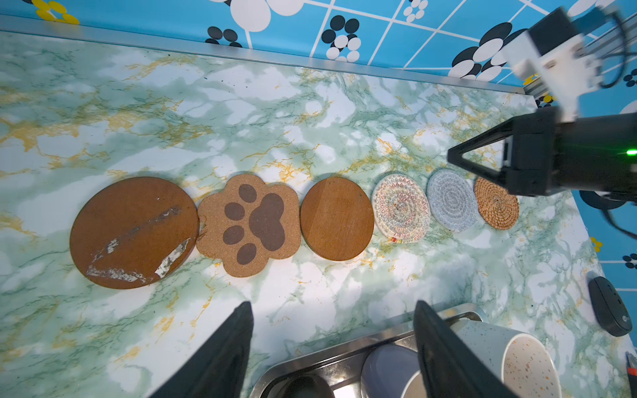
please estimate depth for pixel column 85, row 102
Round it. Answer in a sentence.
From the lens, pixel column 85, row 102 is about 26 centimeters away.
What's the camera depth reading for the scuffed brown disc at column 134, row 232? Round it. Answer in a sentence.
The distance from the camera to the scuffed brown disc at column 134, row 232 is 24 centimeters.
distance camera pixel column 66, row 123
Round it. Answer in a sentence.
From where the picture was taken, pixel column 66, row 123 is about 25 centimeters away.
